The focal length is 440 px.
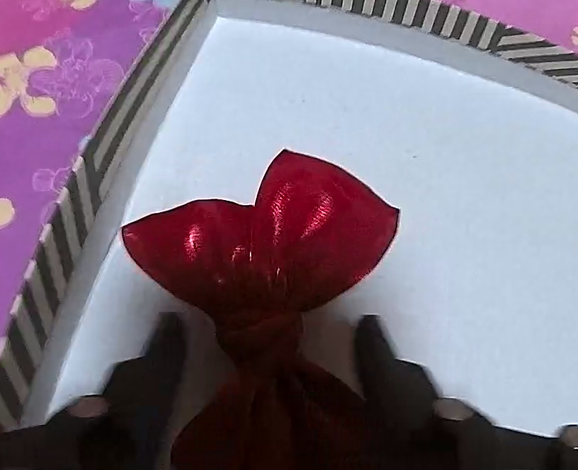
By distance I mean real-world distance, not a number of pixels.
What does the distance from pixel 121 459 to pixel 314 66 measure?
7.14 inches

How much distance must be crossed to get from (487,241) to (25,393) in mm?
173

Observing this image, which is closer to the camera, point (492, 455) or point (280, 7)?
point (492, 455)

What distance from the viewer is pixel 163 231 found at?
12.1 cm

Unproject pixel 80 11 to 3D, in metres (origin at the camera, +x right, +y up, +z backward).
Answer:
(-0.122, 0.132, -0.215)

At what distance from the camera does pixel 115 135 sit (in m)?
0.139

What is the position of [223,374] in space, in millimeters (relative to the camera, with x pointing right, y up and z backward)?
(-21, -45, -134)

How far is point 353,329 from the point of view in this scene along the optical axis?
0.145 m

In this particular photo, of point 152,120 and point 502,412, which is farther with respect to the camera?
point 152,120

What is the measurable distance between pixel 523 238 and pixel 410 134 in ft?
0.220

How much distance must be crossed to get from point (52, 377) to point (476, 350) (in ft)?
0.477

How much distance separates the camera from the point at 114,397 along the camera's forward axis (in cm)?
8.2

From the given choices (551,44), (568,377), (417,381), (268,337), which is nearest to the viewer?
(417,381)

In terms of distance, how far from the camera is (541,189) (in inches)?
7.09

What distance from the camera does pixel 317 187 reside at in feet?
0.441

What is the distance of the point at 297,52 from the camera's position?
201mm

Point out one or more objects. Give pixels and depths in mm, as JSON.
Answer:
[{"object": "shiny red tied pouch", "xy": [266, 256], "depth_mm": 128}]

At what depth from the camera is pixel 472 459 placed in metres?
0.065
